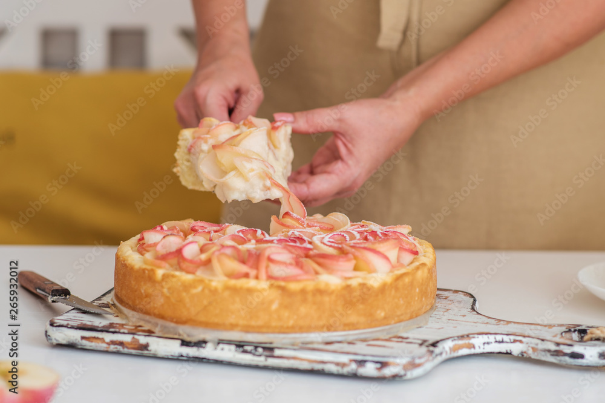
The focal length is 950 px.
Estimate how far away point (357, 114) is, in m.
0.989
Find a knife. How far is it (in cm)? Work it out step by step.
Location: (56, 293)
Edges: (19, 276), (113, 313)
Apparent size = sqrt((113 - 19)**2 + (313 - 276)**2) = 101 px
Real size ~ 8.7 cm
Depth = focal length * real size / apparent size = 950 * 8.7 / 101 = 81.8 cm
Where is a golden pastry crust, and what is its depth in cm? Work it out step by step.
Location: (276, 296)
Edges: (114, 293), (433, 301)
Apparent size = sqrt((433 - 114)**2 + (301 - 293)**2) = 319 px
Real size ~ 24.1 cm
Depth = focal length * real size / apparent size = 950 * 24.1 / 319 = 71.8 cm
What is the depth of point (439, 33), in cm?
115.0
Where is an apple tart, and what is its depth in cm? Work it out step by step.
Location: (273, 261)
Edges: (121, 244), (435, 285)
Apparent size = sqrt((435 - 121)**2 + (285 - 244)**2) = 317 px
Real size ~ 24.8 cm
Depth = focal length * real size / apparent size = 950 * 24.8 / 317 = 74.3 cm
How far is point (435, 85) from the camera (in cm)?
104.1
